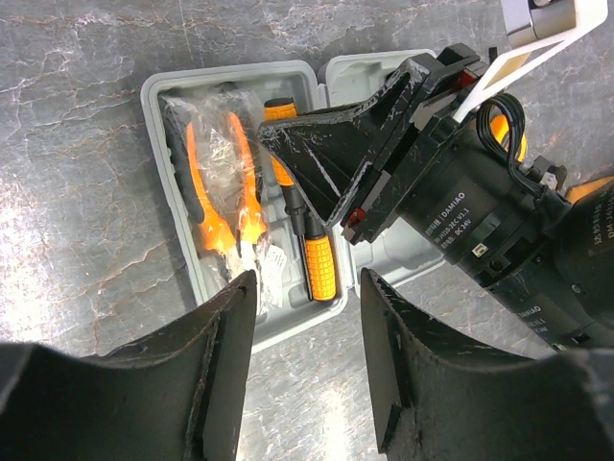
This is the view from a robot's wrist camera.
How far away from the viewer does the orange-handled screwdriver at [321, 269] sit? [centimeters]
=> 30.1 cm
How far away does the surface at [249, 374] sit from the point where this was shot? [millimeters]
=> 313 mm
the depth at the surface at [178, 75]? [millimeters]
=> 223 mm
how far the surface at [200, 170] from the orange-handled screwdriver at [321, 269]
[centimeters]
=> 12.2 cm
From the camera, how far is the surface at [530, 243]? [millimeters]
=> 161 mm
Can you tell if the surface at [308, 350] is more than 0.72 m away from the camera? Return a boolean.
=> false
